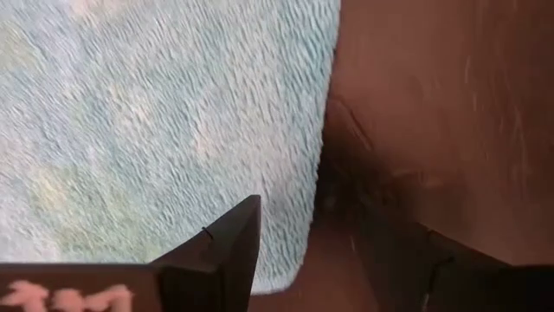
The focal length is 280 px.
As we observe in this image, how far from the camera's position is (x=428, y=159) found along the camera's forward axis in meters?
0.114

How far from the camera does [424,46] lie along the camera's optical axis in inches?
4.41

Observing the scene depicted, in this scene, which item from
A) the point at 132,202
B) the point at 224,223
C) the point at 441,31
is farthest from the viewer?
the point at 132,202

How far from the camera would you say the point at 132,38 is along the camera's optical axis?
5.24 inches

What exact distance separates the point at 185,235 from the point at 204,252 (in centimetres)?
8.1

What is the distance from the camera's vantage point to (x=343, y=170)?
12.0 centimetres

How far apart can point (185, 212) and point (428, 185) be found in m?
0.109

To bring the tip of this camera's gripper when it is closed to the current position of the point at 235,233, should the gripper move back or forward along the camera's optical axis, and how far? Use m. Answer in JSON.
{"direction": "back", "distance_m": 0.038}

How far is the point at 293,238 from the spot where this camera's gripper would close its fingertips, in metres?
0.025

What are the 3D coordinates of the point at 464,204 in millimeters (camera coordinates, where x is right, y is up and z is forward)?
(76, -19, 113)

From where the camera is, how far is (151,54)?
13.2 cm

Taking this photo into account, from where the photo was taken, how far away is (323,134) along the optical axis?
0.396 feet

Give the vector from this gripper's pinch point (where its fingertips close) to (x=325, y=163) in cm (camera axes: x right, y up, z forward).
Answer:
(1.0, 1.6, 1.2)

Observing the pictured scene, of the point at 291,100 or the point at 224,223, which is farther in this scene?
the point at 291,100

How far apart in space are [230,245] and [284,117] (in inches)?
2.79

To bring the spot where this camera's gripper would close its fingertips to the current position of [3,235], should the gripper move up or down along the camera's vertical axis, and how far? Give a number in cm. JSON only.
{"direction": "down", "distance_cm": 2.5}

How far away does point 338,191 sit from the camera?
4.77 inches

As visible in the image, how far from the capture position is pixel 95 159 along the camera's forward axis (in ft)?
0.463

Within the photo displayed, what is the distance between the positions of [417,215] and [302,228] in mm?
49

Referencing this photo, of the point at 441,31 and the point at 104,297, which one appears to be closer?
the point at 104,297

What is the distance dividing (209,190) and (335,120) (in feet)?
0.216

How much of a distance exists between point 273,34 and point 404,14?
0.177 ft

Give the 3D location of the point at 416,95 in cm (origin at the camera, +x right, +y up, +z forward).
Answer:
(5.6, 2.5, 11.4)

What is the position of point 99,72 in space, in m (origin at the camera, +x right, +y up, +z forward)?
(-0.089, 0.042, 0.137)

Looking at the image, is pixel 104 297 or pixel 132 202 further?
pixel 132 202

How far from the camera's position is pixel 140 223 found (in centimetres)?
13.9

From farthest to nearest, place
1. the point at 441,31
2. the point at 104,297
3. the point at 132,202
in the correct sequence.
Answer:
the point at 132,202 > the point at 441,31 > the point at 104,297
